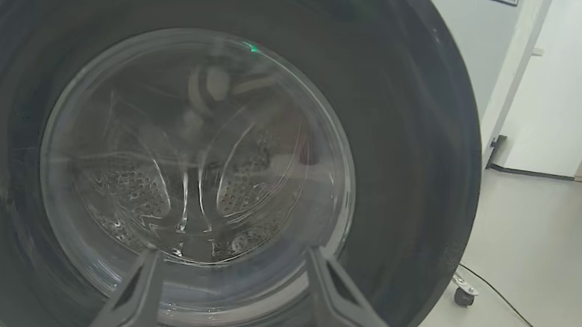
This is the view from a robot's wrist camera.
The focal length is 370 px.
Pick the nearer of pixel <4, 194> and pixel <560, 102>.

pixel <4, 194>

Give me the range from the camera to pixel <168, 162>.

14.6 inches

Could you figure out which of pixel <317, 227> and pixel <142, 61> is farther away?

pixel <317, 227>

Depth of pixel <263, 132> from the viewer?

14.7 inches

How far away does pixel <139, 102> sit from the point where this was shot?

13.3 inches

